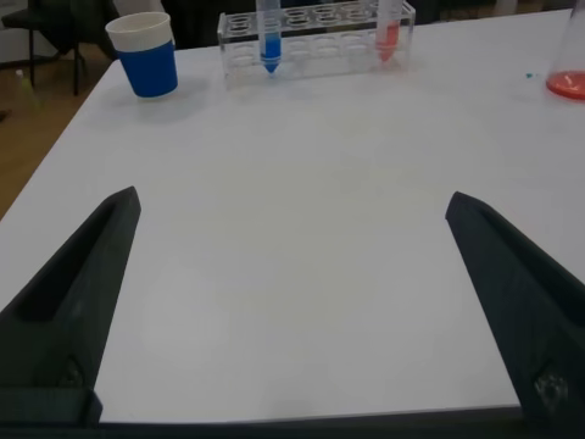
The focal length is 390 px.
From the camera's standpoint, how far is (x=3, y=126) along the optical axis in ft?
6.500

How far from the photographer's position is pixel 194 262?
11.61 inches

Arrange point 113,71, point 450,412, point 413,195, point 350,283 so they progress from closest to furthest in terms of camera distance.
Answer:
point 450,412 → point 350,283 → point 413,195 → point 113,71

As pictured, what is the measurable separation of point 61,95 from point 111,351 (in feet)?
8.119

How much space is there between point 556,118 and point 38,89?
2737mm

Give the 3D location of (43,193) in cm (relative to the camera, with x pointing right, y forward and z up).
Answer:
(-24.4, 36.5, 2.6)

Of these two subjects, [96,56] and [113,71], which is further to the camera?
[96,56]

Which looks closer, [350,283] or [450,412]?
[450,412]

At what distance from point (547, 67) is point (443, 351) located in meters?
0.436

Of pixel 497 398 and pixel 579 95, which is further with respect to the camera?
pixel 579 95

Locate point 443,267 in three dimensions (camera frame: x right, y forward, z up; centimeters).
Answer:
(10.5, 28.5, -3.4)

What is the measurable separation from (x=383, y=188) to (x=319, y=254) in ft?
0.310

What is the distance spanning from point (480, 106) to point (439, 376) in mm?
324

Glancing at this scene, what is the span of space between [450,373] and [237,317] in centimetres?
13.1

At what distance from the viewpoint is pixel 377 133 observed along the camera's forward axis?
1.362 ft

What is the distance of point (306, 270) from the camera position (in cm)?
28.7

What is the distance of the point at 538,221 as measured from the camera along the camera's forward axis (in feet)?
1.028

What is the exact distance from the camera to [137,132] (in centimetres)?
43.9

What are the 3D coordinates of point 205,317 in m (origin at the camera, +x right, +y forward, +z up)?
(-0.059, 0.260, -0.066)

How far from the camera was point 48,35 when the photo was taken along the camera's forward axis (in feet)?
7.528

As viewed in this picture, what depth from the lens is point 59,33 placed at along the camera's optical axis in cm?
227.1

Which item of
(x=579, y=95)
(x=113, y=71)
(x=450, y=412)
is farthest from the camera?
(x=113, y=71)

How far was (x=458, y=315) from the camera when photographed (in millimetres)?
257
